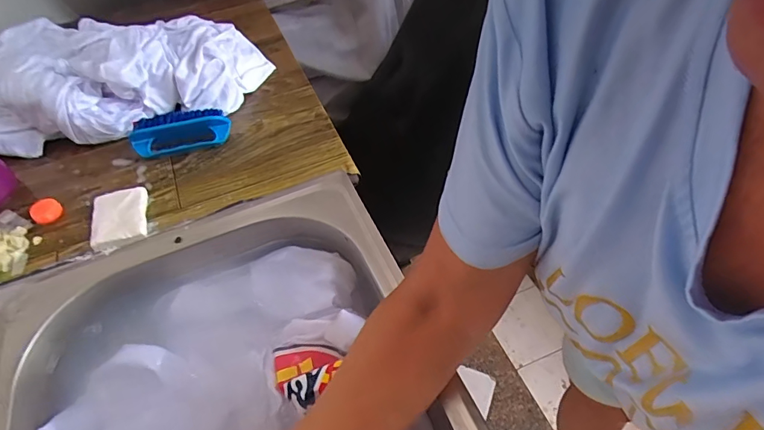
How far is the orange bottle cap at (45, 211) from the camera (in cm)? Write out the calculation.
Edge pixels: (28, 211), (63, 211)
Physical size ≈ 4.3 cm
Size in the image = 63 - 28 = 35 px
Focal length ≈ 440 px
Depth = focal length * physical size / size in the image = 440 * 4.3 / 35 = 54.1 cm
